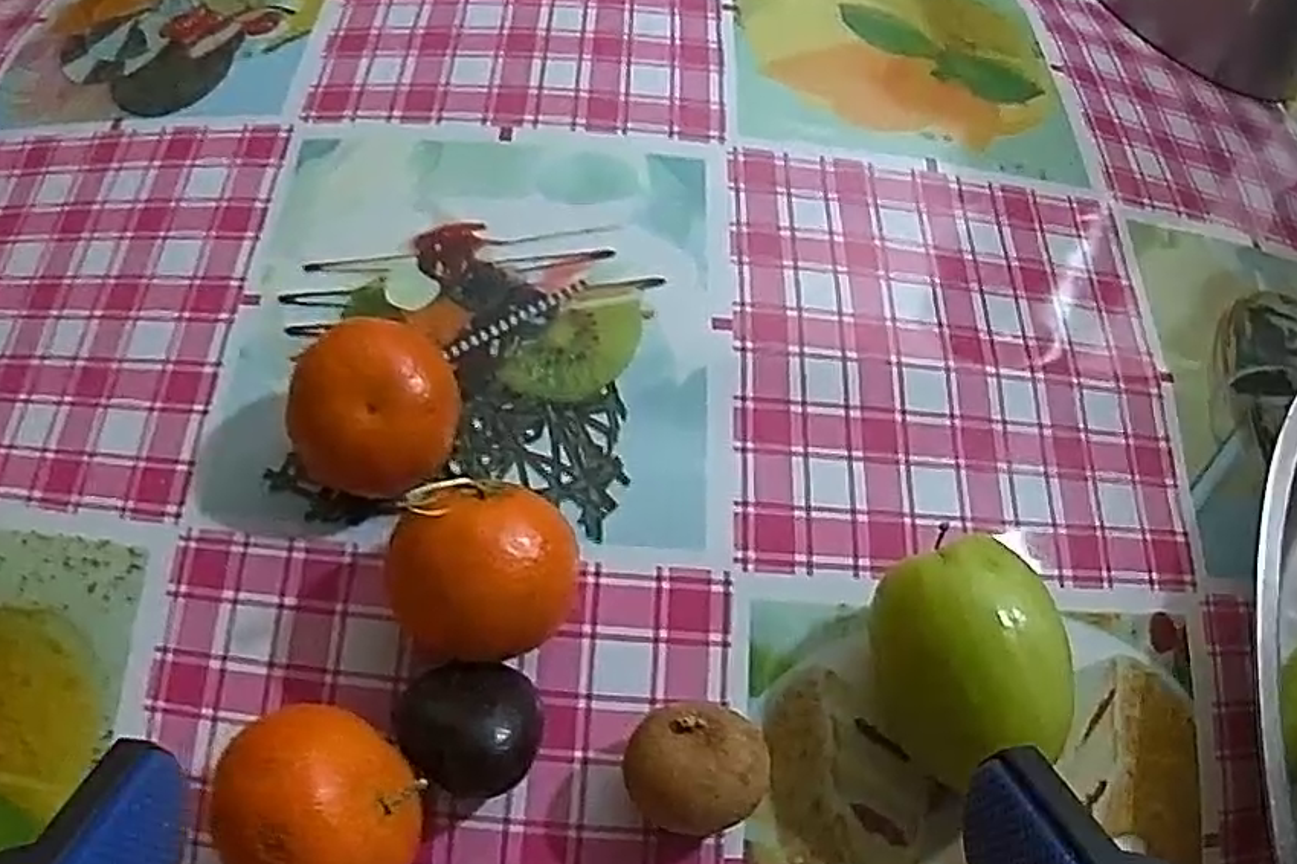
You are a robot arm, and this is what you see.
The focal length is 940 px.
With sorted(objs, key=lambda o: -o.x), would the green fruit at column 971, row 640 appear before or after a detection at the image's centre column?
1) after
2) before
2
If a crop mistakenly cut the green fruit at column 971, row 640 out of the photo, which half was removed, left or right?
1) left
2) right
2
